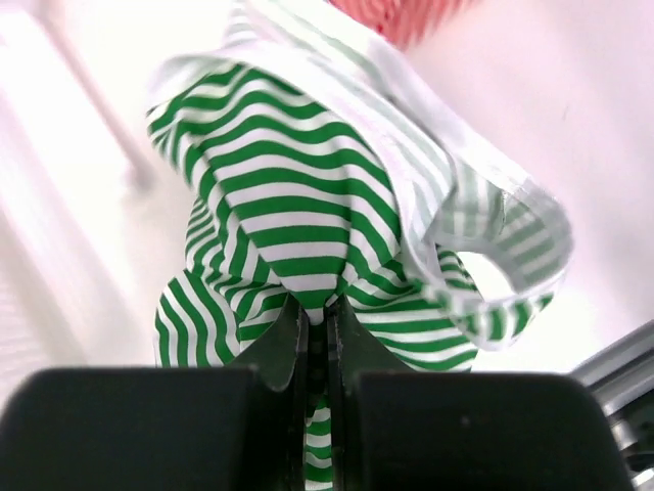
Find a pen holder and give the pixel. I can't tell, because I don't see any pen holder.
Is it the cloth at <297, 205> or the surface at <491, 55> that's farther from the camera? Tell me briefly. I'd go with the surface at <491, 55>.
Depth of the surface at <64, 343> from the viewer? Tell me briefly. It's 31.9 cm away.
